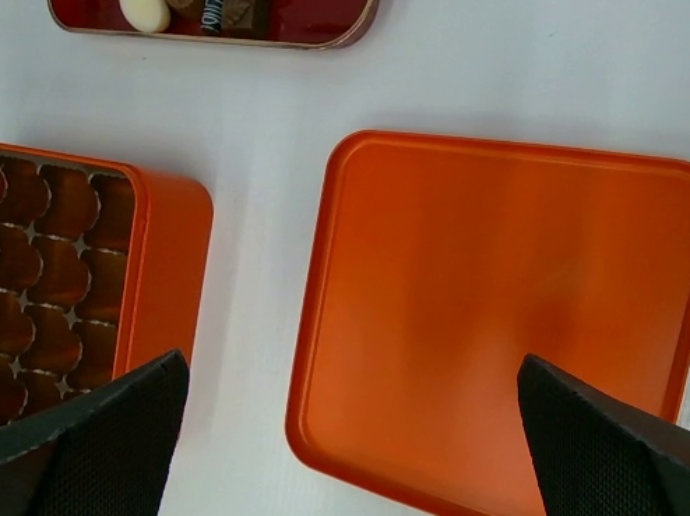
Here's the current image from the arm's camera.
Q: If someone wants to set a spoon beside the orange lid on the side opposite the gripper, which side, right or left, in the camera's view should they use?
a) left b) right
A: b) right
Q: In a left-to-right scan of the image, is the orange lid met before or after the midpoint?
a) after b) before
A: a) after
